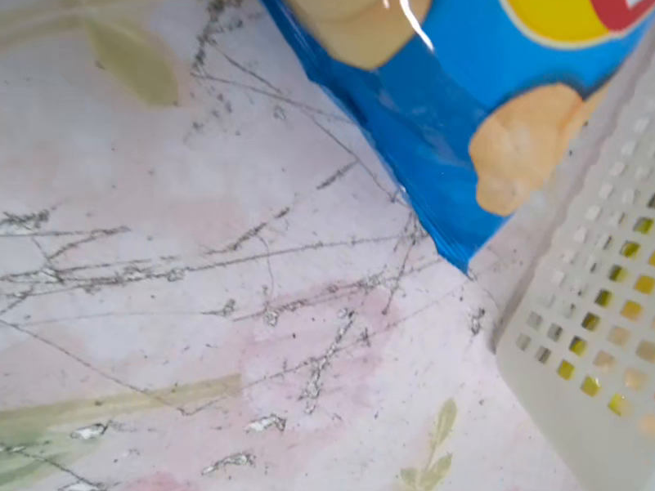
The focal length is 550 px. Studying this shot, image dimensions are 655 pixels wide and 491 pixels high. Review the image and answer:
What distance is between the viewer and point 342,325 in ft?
0.725

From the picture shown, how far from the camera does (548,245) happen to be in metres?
0.266

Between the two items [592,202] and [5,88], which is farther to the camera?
[592,202]

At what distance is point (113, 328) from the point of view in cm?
17.5

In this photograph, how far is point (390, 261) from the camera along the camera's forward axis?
0.223m

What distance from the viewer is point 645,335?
0.194 m

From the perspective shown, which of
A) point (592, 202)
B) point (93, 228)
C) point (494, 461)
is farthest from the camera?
point (494, 461)

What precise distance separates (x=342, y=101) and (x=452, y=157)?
0.036 m

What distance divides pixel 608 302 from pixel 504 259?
5.0 centimetres

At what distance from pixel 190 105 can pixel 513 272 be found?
16.9cm

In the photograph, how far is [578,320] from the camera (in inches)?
8.86

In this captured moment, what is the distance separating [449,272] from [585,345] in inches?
2.40

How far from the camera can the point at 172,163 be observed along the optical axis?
16.8cm

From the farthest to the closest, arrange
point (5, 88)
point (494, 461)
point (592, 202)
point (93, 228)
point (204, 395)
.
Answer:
point (494, 461) → point (592, 202) → point (204, 395) → point (93, 228) → point (5, 88)

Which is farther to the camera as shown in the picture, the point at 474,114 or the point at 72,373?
the point at 72,373

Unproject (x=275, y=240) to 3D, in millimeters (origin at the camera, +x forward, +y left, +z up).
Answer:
(194, 18, 2)

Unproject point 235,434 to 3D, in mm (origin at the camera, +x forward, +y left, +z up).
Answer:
(211, 35, -68)

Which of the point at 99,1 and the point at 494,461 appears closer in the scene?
the point at 99,1

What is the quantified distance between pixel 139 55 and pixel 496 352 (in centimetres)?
19.8

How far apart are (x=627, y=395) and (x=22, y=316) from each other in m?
0.197

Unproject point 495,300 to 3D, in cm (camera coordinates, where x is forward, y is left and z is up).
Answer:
(26.2, -8.1, -2.5)

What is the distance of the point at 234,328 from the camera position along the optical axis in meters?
0.197

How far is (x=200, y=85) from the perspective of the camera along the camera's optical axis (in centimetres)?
16.5
